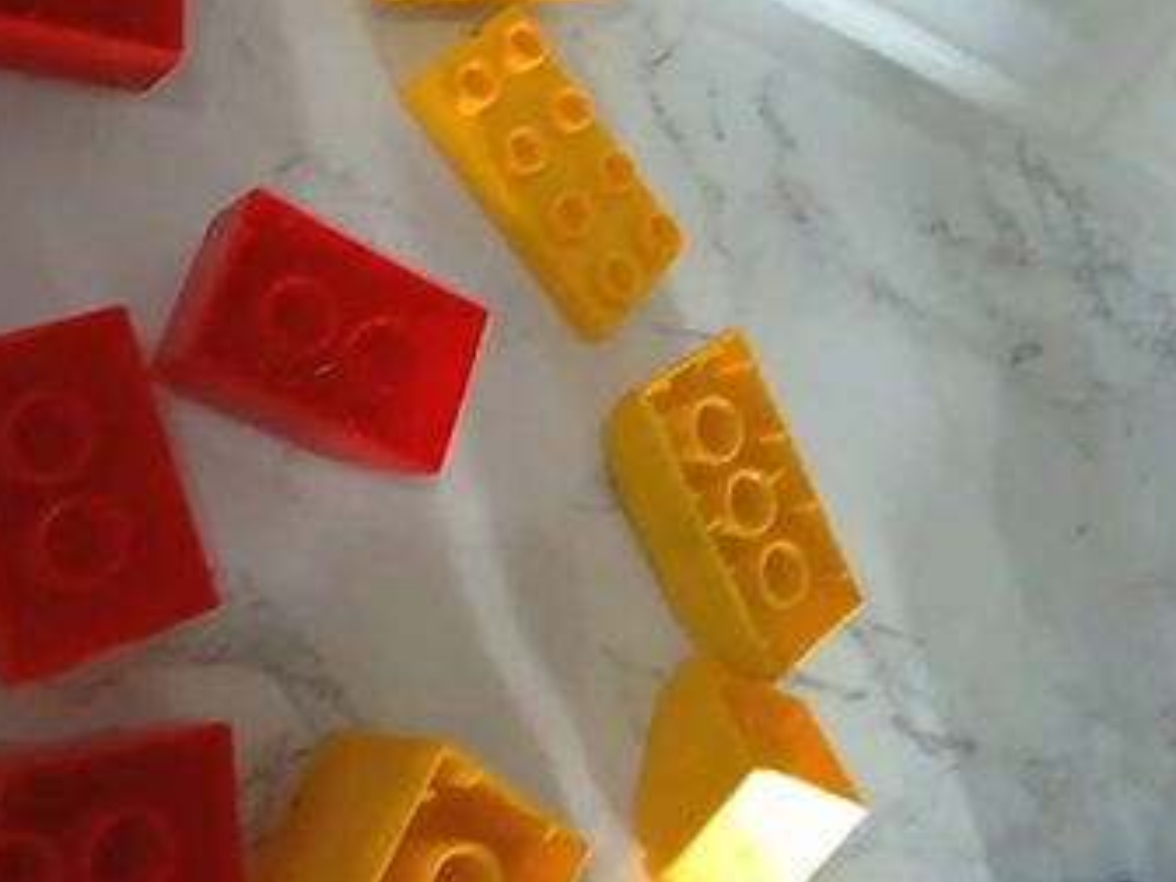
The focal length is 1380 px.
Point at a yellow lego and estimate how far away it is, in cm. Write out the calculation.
Location: (498, 103)
Endpoints: (459, 47), (642, 295)
Apparent span = √((642 − 459)² + (295 − 47)²) = 308 px
True span ≈ 6.1 cm
Distance = focal length × true span / apparent span = 1380 × 6.1 / 308 = 27.3 cm
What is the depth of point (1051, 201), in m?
0.396
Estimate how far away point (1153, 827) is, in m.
0.360
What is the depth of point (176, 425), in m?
0.229
